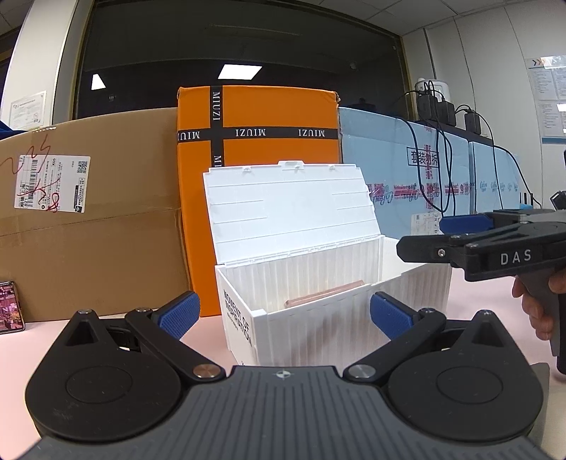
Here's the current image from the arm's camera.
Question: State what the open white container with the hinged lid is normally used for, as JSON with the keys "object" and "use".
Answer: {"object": "white container with lid", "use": "storing and carrying items"}

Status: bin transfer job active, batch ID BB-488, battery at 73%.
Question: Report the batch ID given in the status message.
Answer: BB-488

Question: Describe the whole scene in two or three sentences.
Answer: An open white ribbed bin stands on a pale pink surface, with large brown, orange and blue boxes behind it. Dark gripper jaws with blue pads reach in from the bottom, and a hand holds a similar dark device on the right. Black cables hang near the blue boxes, and a dark window is visible at the back.

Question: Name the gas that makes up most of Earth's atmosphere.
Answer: Nitrogen

Question: is the orange carton near (x=258, y=116) further away than 0.13 m from cam
Return JSON.
Answer: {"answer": true}

Question: The surface at (x=310, y=142) vs the surface at (x=433, y=273): how much deeper into the scene is the first (m)? Return JSON.
Answer: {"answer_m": 0.101}

Question: Are the camera and the point near (x=92, y=226) more than 0.18 m apart? Return JSON.
Answer: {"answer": true}

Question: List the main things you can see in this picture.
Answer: Boxes, a white lidded bin, gripper jaws, a handheld device, cables, a phone-like screen

